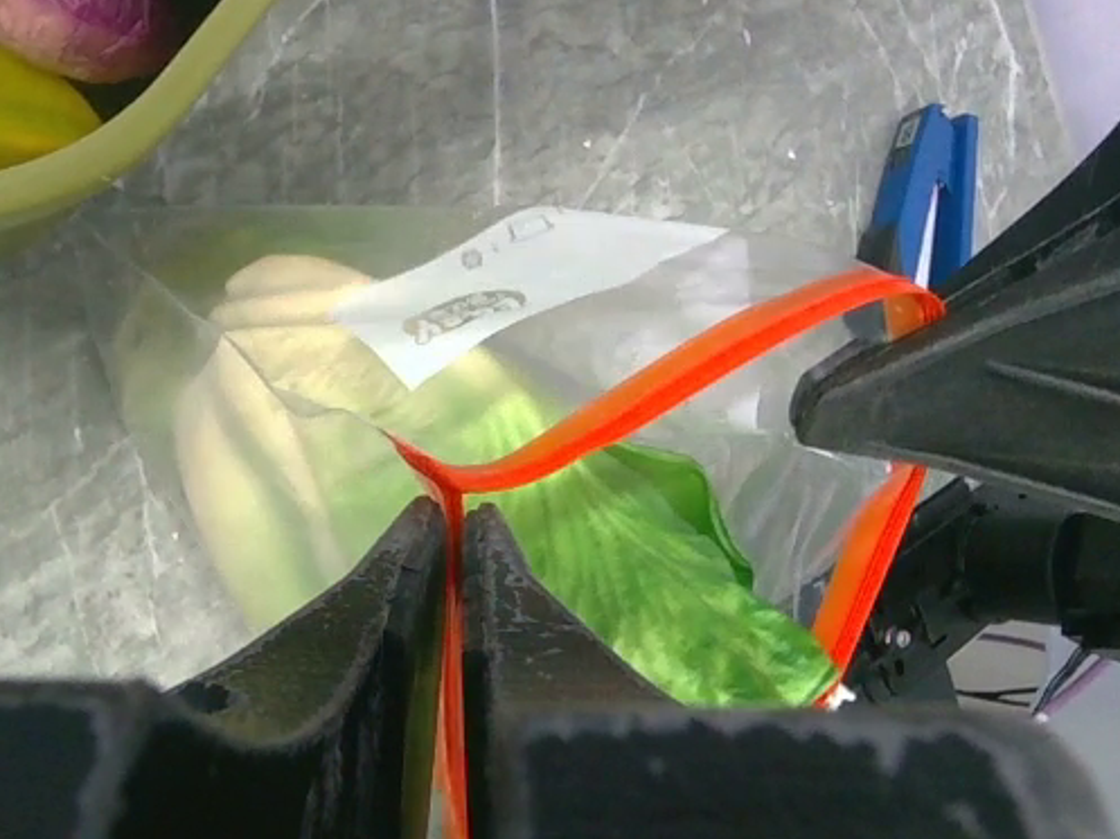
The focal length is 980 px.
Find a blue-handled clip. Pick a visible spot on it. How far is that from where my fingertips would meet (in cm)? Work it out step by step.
Where the fingertips would meet: at (453, 513), depth ≈ 14.9 cm
Blue-handled clip: at (916, 240), depth ≈ 53.3 cm
Ahead = object depth - fingertip depth = 53.3 - 14.9 = 38.4 cm
Right of the fingertips ≈ 23.9 cm
Down from the fingertips ≈ -10.5 cm
Straight-line distance = √(ahead² + right² + down²) = √(38.4² + 23.9² + (-10.5)²) = 46.4 cm
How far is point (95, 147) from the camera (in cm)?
19.7
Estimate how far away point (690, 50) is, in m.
0.50
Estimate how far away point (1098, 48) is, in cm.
67.7
